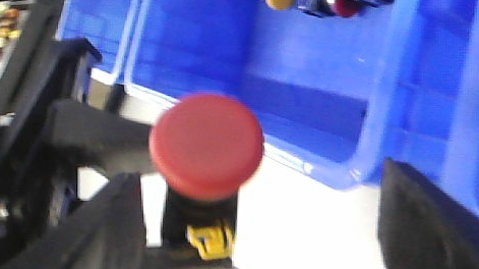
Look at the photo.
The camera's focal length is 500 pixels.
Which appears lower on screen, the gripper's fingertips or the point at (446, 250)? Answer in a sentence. In the shot, the point at (446, 250) appears lower than the gripper's fingertips.
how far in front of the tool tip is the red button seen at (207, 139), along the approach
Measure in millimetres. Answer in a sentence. Along the gripper's pointing direction, the red button seen at (207, 139) lies ahead of the fingertips by 38 mm.
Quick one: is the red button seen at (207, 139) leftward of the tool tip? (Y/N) Y
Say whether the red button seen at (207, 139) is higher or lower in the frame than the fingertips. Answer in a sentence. In the frame, the red button seen at (207, 139) appears higher than the fingertips.
